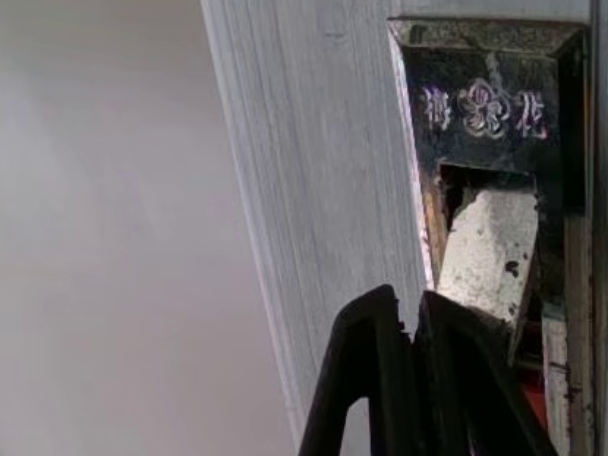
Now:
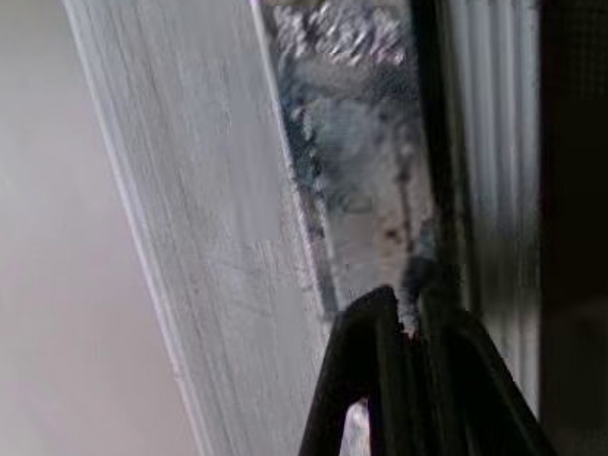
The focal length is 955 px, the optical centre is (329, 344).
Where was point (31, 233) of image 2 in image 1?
[98, 263]
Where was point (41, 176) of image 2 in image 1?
[112, 209]
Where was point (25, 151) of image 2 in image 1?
[98, 184]
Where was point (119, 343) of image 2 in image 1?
[179, 372]
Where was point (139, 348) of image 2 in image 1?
[200, 376]
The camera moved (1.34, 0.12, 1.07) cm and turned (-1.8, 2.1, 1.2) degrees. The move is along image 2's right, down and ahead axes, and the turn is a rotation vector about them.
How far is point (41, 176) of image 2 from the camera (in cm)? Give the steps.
Same point in image 1: (112, 209)
Lens distortion: small
Without the rotation = (112, 209) rotated by (1.8, -2.1, -1.2) degrees = (71, 182)
Shift in x = 71 - 41 = 30 px
Pixels from centre = 71 - 329 = -258 px
Depth = (focal length * move right - pixels from centre * move ahead) / shift = (955 * 1.34 - (-258) * 1.07) / 30 = (1279.7 - (-276.06)) / 30 = 1555.76 / 30 = 51.9 cm
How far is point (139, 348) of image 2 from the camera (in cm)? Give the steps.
Same point in image 1: (200, 376)
Lens distortion: small
Without the rotation = (200, 376) rotated by (1.8, -2.1, -1.2) degrees = (165, 349)
Shift in x = 165 - 139 = 26 px
Pixels from centre = 165 - 329 = -164 px
Depth = (focal length * move right - pixels from centre * move ahead) / shift = (955 * 1.34 - (-164) * 1.07) / 26 = (1279.7 - (-175.48)) / 26 = 1455.18 / 26 = 56.0 cm
